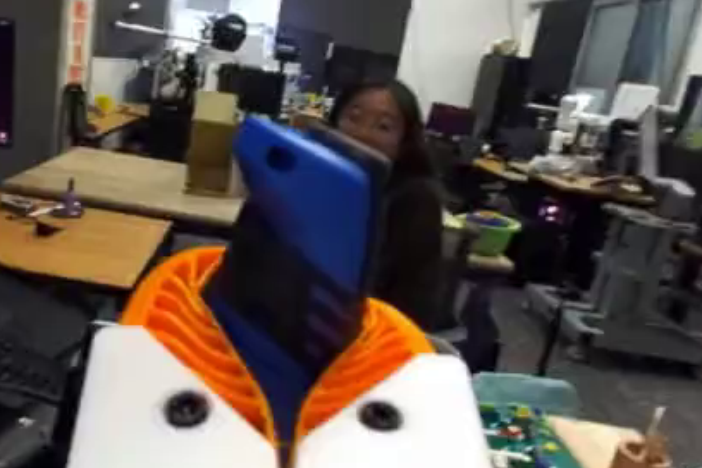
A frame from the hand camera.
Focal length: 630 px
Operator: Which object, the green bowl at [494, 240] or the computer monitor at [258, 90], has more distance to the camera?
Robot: The computer monitor
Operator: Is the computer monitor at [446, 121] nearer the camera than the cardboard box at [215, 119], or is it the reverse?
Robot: The cardboard box
